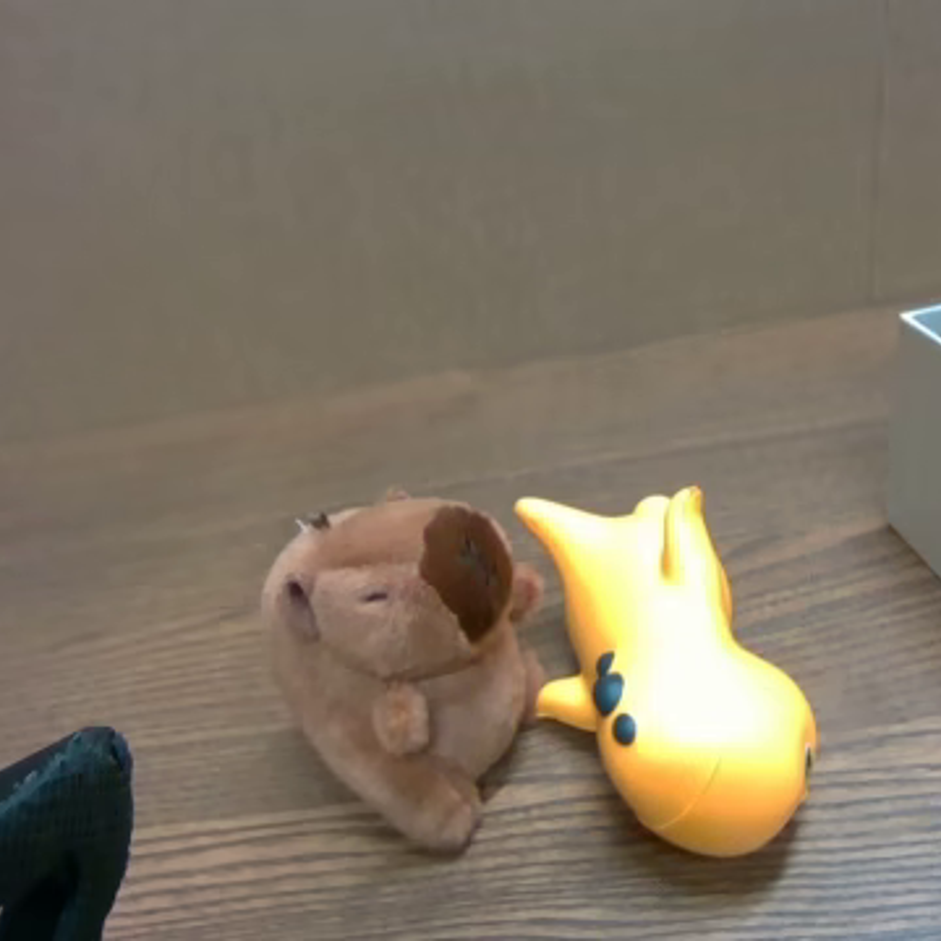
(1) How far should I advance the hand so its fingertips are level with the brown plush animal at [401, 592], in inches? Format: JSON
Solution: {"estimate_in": 5}
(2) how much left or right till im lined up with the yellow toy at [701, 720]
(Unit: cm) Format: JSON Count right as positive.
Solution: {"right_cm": 4}
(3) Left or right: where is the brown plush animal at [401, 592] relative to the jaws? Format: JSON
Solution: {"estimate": "left"}
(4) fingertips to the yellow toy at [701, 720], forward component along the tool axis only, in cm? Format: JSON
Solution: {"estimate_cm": 11}
